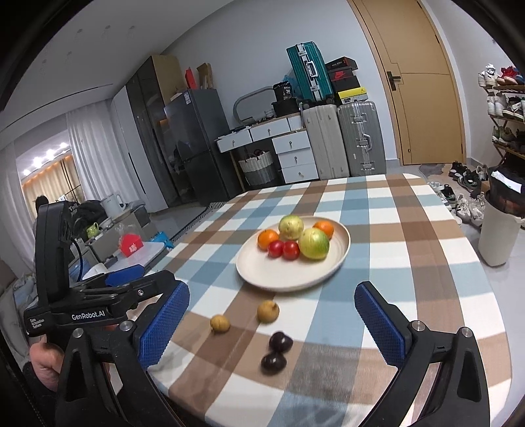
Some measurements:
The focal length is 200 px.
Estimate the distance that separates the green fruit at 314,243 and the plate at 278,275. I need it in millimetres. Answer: ~78mm
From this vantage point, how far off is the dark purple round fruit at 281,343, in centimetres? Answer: ~19.2cm
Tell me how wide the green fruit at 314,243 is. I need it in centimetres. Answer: ~5.0cm
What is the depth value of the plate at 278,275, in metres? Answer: ~0.320m
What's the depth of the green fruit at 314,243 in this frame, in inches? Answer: ~11.9in
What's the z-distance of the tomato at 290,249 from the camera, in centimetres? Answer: ~33.2cm
